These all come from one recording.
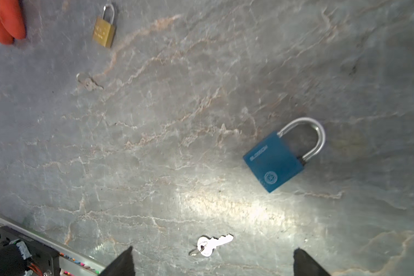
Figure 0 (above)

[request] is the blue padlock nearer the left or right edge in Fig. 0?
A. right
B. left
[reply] A
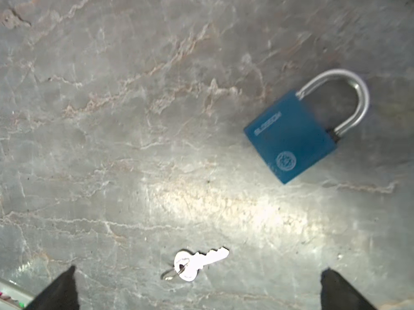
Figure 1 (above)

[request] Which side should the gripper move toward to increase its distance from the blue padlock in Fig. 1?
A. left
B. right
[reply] A
